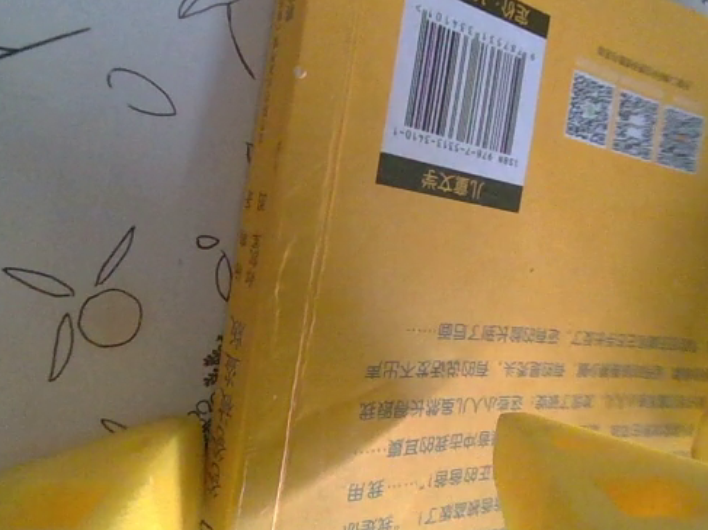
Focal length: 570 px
Q: How far away from the viewer does the point at column 390, row 6 sit (cm)? Just the number.
A: 9.1
Q: Is the gap between the camera and the point at column 55, row 188 smaller than 3 centimetres? Return a boolean.
A: false
Q: Is it the point at column 532, row 333 or the point at column 316, row 424 that's farther from the camera?
A: point at column 532, row 333
Q: Estimate the true distance between the yellow book at pixel column 481, row 262 and the barcode at pixel column 460, row 87. Answer in cm. Just the number.
A: 3.3
Q: Quick one: the point at column 98, row 99 nearer the lens than the yellow book at pixel column 481, row 262? Return a boolean.
A: true
Q: The point at column 55, row 188 and the point at column 106, row 214: distance (cm)? Just the number.
A: 0.8
Q: How much distance separates the camera from the barcode at pixel column 460, row 87 (cm)? Just the number.
A: 10.1
